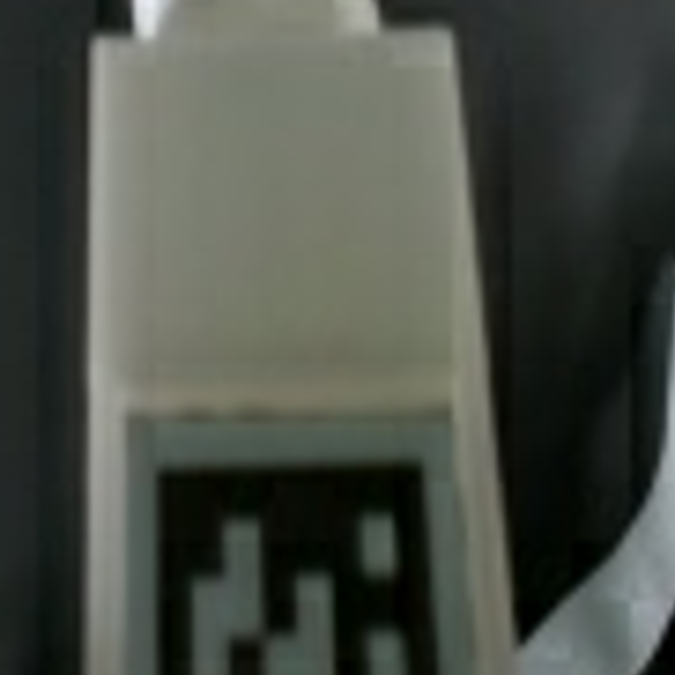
**Checking: how far is the spot at column 3, row 471 from the spot at column 508, row 203 in m?**
~0.197 meters.

**Checking: how far is the spot at column 25, row 344 from the spot at column 574, row 33 in m?**
~0.198 meters.

**Checking: how far is the spot at column 567, row 48 from the spot at column 493, row 18 in m?**
~0.031 meters.

**If I'm looking through this camera, how far away is the spot at column 567, row 48 in m?**
~0.400 meters.

**What depth would a depth sensor at the camera report for the spot at column 25, row 344 in m?**
~0.406 meters.

**What's the depth of the spot at column 493, row 18 in this frame in m?**
~0.384 meters.

